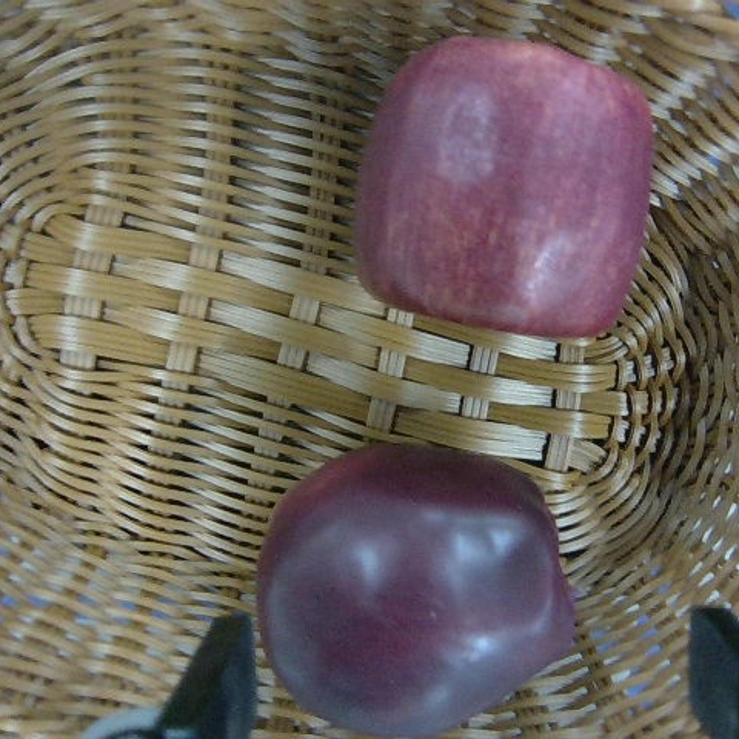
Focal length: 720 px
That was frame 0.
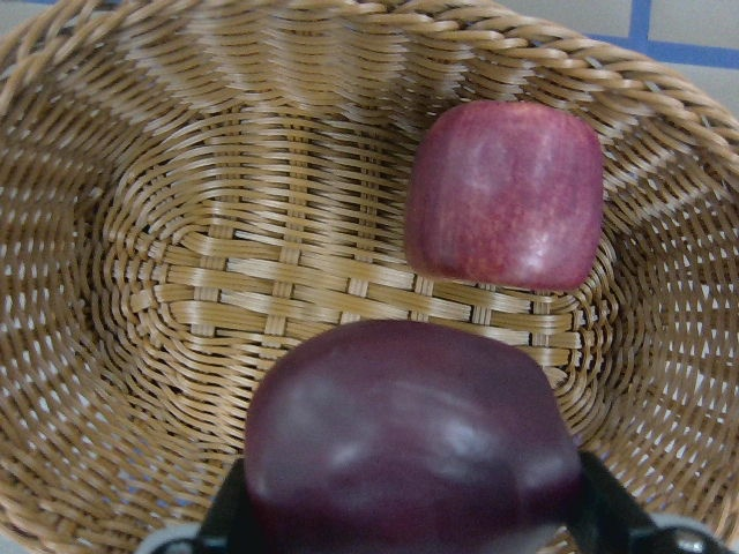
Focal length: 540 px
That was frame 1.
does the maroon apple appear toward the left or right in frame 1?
right
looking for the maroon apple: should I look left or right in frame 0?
right
